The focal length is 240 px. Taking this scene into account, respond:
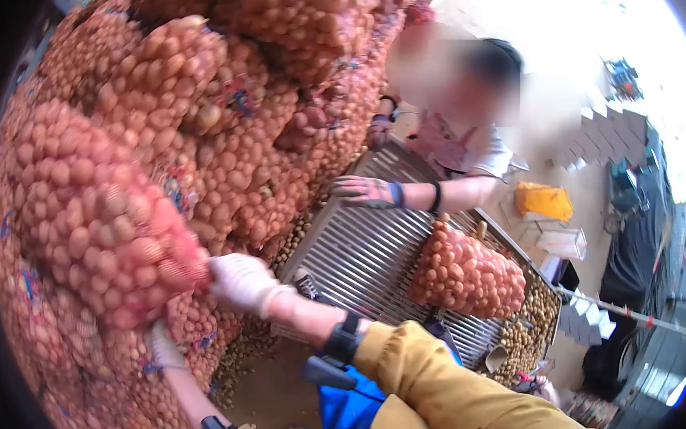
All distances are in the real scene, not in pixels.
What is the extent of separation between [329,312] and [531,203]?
231.7 centimetres

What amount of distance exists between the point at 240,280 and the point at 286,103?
2.273ft

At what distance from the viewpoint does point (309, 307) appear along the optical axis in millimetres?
278

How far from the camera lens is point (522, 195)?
1.83m

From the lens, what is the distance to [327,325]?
26.2cm

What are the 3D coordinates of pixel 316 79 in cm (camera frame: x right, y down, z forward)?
(-9.8, -46.8, 74.7)

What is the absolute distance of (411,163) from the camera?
3.676ft

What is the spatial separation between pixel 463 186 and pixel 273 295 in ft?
1.68

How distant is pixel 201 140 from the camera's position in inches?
25.07

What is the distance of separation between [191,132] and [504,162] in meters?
0.95

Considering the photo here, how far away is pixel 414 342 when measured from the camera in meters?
0.25

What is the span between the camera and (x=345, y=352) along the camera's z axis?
9.81 inches

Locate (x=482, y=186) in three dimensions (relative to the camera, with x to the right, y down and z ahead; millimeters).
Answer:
(373, -75, 572)

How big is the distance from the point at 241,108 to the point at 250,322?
1.76 metres

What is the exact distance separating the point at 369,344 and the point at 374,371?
3.7 centimetres

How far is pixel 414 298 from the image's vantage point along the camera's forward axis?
3.489ft

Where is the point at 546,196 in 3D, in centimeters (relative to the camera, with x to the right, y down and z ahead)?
(169.8, -14.6, 149.4)

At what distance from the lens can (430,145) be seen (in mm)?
897
